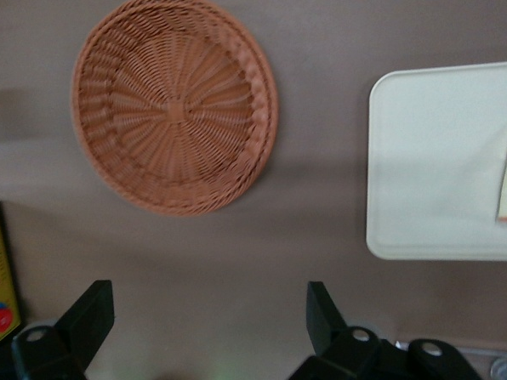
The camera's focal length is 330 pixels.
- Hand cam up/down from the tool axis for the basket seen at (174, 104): up
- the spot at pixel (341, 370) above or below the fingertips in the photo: below
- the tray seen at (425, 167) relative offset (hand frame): 27.4 cm right, 2.2 cm up and 29.5 cm forward
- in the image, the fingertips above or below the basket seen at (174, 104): below
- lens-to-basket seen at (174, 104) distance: 47.9 cm
